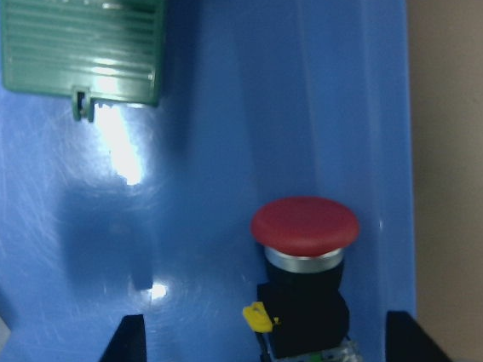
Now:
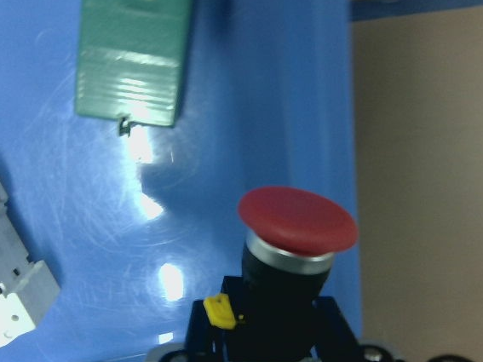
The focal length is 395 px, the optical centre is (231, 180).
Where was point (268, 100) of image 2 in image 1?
[286, 64]
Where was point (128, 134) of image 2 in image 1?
[89, 118]
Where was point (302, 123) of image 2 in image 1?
[336, 94]
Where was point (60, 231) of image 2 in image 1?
[5, 255]
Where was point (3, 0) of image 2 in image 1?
out of view
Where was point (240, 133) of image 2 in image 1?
[248, 111]
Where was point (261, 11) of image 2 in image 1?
out of view
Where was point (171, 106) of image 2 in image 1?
[150, 75]
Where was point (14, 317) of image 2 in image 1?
out of view
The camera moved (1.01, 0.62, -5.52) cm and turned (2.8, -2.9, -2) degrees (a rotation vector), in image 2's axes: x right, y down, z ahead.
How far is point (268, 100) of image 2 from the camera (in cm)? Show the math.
Match in image 1: (286, 64)
Lens distortion: small
With the camera's turn undone = (286, 64) rotated by (-2.8, 2.9, 2) degrees = (309, 86)
Shift in x = 309 − 268 = 41 px
Pixels from centre = 309 − 231 = 78 px
Depth = (focal length × move right − pixels from centre × move ahead) ÷ shift = (395 × 1.01 − 78 × (-5.52)) ÷ 41 = (398.95 − (-430.56)) ÷ 41 = 829.51 ÷ 41 = 20.2 cm
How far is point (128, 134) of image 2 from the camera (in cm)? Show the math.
Match in image 1: (89, 118)
Lens distortion: small
With the camera's turn undone = (89, 118) rotated by (-2.8, 2.9, 2) degrees = (114, 134)
Shift in x = 114 − 128 = -14 px
Pixels from centre = 114 − 231 = -117 px
Depth = (focal length × move right − pixels from centre × move ahead) ÷ shift = (395 × 1.01 − (-117) × (-5.52)) ÷ (-14) = (398.95 − 645.84) ÷ (-14) = -246.89 ÷ (-14) = 17.6 cm
